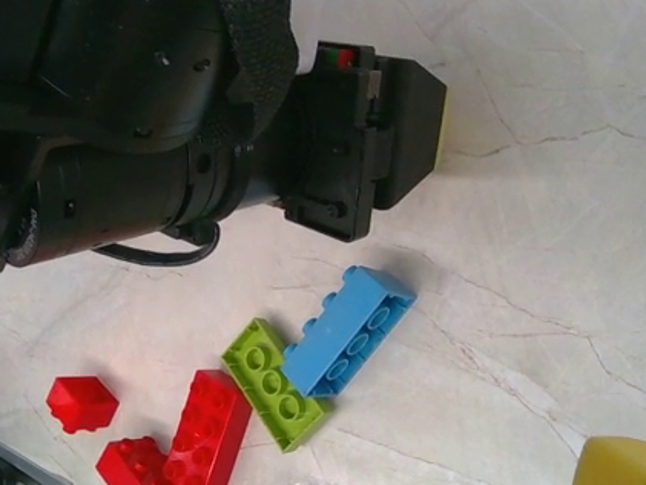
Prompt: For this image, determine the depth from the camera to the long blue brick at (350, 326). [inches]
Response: 10.6 in

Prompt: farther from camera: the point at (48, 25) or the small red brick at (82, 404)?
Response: the small red brick at (82, 404)

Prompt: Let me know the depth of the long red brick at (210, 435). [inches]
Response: 12.2 in

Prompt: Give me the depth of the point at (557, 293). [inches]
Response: 10.2 in

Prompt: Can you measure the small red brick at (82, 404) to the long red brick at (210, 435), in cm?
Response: 10.0 cm

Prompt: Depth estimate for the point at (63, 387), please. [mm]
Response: 364 mm

